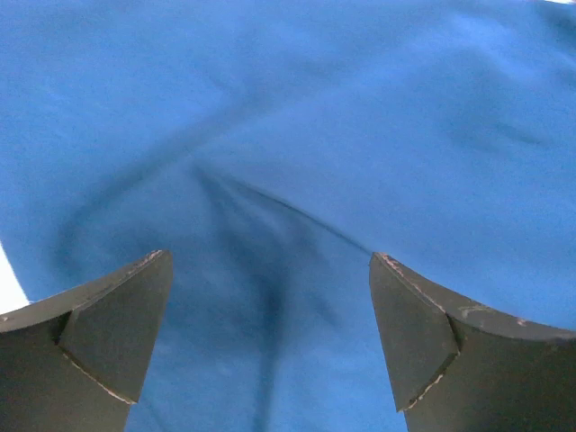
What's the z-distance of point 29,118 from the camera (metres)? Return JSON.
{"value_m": 0.188}

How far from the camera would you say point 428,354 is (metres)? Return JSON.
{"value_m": 0.087}

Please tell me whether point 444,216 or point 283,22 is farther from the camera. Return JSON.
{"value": "point 444,216"}

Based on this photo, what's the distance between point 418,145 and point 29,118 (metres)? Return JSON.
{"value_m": 0.230}

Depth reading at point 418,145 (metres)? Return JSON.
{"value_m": 0.233}

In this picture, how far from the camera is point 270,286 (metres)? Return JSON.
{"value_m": 0.233}

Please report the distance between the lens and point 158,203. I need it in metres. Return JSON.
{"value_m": 0.209}

